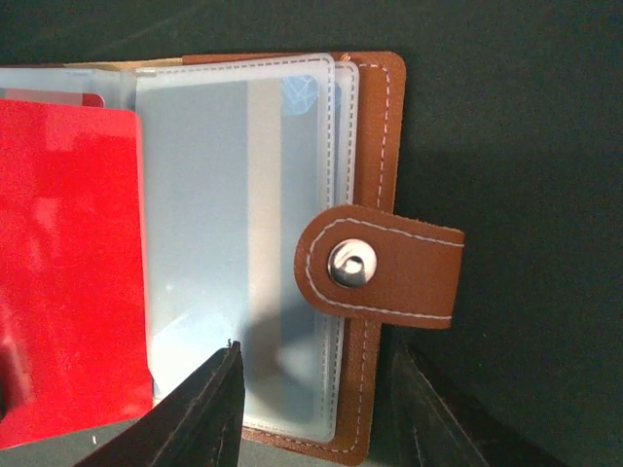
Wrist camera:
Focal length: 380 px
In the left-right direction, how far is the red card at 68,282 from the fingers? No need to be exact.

left 0.06 m

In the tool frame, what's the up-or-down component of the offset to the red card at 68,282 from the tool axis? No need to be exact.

up 0.02 m

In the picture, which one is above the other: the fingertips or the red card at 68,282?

the red card at 68,282

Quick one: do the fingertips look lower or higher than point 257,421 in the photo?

higher

